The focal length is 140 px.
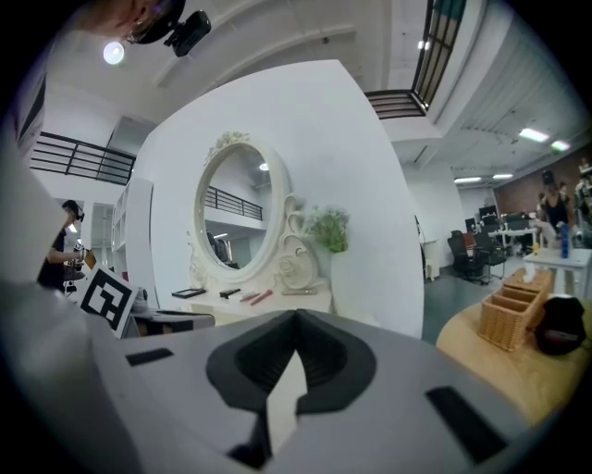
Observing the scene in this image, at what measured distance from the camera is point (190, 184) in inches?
24.82

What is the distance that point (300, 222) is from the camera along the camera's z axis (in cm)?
44.7

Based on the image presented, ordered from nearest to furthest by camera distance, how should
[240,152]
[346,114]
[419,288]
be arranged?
[419,288] < [346,114] < [240,152]

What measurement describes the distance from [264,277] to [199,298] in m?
0.317

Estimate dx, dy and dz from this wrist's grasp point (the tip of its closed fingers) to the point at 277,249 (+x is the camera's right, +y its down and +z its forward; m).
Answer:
(-0.065, -0.018, 0.357)

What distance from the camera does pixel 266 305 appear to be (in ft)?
1.231

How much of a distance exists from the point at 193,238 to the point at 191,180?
0.334 meters

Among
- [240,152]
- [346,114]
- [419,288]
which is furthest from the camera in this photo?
[240,152]

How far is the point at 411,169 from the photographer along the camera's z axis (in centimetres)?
243.9

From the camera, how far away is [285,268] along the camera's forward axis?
431mm

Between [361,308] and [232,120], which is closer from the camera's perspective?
[361,308]

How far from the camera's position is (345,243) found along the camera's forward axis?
36.6 cm

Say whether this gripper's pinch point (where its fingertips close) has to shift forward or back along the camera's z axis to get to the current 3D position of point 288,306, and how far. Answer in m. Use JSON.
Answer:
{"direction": "forward", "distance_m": 0.245}

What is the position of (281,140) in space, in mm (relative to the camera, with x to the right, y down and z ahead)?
(-68, -402, 494)

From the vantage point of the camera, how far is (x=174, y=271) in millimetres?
659

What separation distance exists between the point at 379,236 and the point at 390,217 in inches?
2.83

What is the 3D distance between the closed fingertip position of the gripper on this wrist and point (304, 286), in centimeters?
33.2

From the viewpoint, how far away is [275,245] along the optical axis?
0.458 meters

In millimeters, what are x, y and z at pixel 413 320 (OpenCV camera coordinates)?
(382, 272, 345)

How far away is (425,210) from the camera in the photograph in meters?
2.360

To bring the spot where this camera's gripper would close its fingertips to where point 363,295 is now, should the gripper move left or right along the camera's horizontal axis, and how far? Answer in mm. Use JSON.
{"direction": "right", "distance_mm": 213}

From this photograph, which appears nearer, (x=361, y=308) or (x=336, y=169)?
(x=361, y=308)

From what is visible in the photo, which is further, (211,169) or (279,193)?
(211,169)

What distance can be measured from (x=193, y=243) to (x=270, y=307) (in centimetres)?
52.7

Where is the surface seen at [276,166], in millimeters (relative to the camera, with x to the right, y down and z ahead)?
(-80, -262, 462)

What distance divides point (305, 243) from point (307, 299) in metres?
0.168

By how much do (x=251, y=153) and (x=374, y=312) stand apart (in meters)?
0.768
